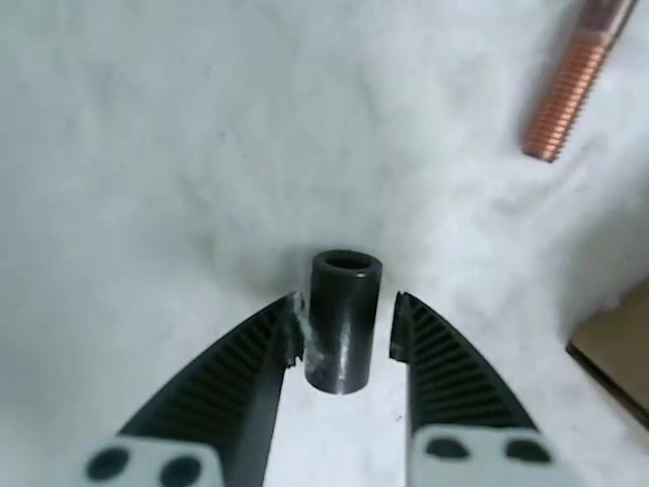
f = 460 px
Operator: how far is the surface at x=604, y=327 from the sleeve @ x=346, y=326 in real life
Tell me briefly.
Robot: They're about 2.9 inches apart.
Operator: Estimate the distance from the camera to the bolt @ x=568, y=87. Tell me briefly.
Robot: I'd say 4.2 inches.
Operator: In this image, is the surface at x=395, y=147 over 2.8 inches away from the camera? True or false?
Robot: True
Operator: how about the sleeve @ x=346, y=326, is it farther than 2 inches from the camera
True or false?
Robot: True
Operator: Work out how far the surface at x=221, y=395 is from the camera's viewpoint. Tell me briefly.
Robot: I'd say 3.7 inches.
Operator: how far is the surface at x=40, y=168 from the bolt @ x=568, y=87 in real life
Tell me briefly.
Robot: ~5.3 inches
Operator: Range to the surface at x=355, y=383? Tell me briefly.
Robot: 4.9 inches from the camera.
